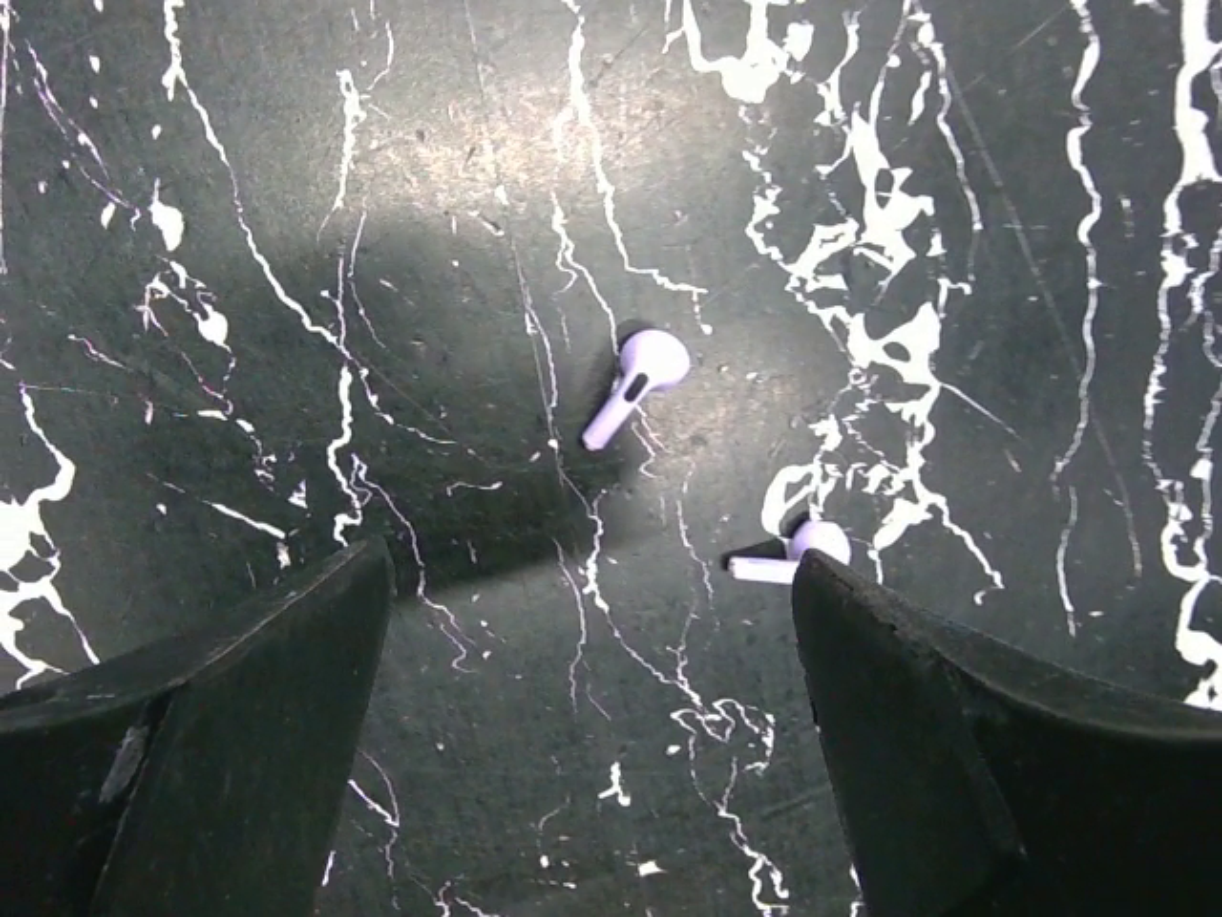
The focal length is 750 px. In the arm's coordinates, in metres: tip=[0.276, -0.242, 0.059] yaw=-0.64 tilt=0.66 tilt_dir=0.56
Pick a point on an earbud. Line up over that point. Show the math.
Earbud: at (757, 568)
Going straight down, the gripper lands at: (546, 495)
Error right in the picture ≈ 0.056 m
Error up in the picture ≈ -0.023 m
Picture right, in the arm's axes = (cos(yaw), sin(yaw)) = (cos(-0.64), sin(-0.64)) = (0.802, -0.597)
Picture up, in the arm's axes = (-sin(yaw), cos(yaw)) = (0.597, 0.802)
Move = error right × picture right + error up × picture up = 0.056 × (0.802, -0.597) + (-0.023) × (0.597, 0.802) = (0.031, -0.052) m
Goal = tip + move = (0.276, -0.242) + (0.031, -0.052) = (0.307, -0.294) m
Length of the move = √(0.031² + (-0.052)²) = 0.061 m
Lined up before moving (within 0.02 m)? 0.061 ≥ 0.02, so no
